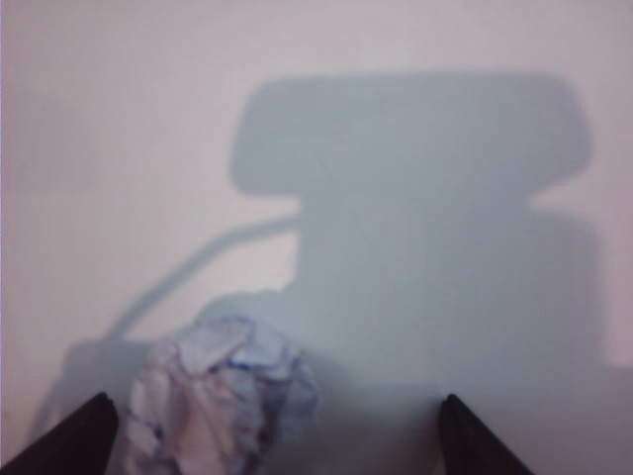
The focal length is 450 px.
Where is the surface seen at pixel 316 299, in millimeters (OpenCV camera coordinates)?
(-1, 16, 111)

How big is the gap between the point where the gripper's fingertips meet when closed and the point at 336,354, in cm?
2.1

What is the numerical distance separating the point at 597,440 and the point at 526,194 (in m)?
0.06

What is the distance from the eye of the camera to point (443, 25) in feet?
0.36

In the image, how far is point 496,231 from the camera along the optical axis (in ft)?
0.35

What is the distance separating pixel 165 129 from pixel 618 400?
0.416 feet

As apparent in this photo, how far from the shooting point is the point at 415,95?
4.29 inches

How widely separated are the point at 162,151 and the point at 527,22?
94mm

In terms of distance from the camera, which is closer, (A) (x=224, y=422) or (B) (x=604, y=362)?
(A) (x=224, y=422)

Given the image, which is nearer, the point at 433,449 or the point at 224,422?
the point at 224,422

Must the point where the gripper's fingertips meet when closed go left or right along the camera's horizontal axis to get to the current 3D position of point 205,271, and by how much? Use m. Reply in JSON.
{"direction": "left", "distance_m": 0.021}

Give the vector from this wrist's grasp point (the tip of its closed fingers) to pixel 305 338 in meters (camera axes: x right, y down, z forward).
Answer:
(0.005, -0.012, 0.016)

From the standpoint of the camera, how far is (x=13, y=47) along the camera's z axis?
120 mm

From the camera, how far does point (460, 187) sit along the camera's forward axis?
108mm

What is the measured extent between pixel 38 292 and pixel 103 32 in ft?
0.23

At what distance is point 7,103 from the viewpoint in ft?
0.39

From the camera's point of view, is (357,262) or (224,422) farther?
(357,262)

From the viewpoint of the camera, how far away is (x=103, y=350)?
0.12 meters

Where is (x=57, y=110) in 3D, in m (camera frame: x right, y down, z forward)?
(-0.069, -0.033, 0.119)

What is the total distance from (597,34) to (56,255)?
0.14 metres

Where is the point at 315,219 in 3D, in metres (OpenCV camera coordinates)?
(-0.002, -0.004, 0.111)

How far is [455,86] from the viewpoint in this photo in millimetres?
108

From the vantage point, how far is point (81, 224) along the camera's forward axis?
0.386 ft

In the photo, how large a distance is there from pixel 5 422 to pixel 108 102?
0.09m
